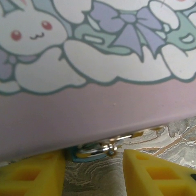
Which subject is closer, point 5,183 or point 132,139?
point 5,183

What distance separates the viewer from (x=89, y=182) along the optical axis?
9.6 centimetres

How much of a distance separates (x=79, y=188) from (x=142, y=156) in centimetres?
4.3

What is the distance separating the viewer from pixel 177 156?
4.78 inches

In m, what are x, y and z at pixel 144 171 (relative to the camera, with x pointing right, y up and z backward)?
(0.019, -0.030, -0.066)

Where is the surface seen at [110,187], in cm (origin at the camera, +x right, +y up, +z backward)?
(0.7, -5.6, -9.9)

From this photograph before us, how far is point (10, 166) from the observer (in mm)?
68

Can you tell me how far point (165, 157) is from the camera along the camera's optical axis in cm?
11.8

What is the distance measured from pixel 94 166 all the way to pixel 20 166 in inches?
1.84

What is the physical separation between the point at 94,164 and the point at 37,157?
0.04 meters

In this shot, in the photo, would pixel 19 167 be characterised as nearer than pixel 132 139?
Yes

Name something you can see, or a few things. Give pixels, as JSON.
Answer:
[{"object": "padlock", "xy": [93, 152]}, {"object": "light-blue cartoon tin", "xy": [89, 81]}]

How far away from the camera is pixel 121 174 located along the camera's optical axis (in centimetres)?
10.4

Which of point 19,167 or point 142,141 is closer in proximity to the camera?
point 19,167

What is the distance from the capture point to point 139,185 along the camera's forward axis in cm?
6.4

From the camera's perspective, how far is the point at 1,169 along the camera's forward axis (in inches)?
2.57

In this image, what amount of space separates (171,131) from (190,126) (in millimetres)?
20

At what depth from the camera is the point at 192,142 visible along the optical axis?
0.425ft
